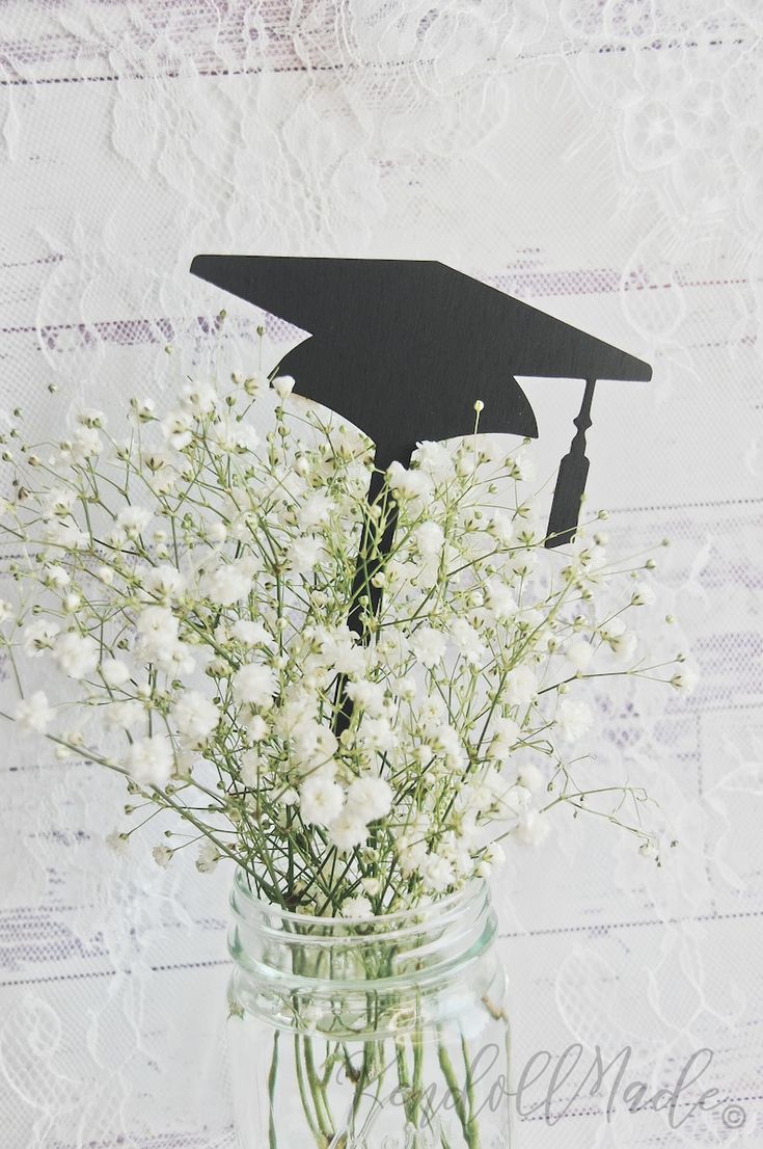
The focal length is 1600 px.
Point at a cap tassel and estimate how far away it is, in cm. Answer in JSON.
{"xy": [571, 479], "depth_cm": 46.3}
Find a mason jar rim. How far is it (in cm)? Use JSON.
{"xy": [359, 920], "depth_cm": 40.6}
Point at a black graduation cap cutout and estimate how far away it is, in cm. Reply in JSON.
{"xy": [425, 355], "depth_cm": 44.9}
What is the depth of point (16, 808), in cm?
49.8
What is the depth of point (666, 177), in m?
0.496
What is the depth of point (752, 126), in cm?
49.5
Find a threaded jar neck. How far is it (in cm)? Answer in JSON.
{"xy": [359, 939], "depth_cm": 40.9}
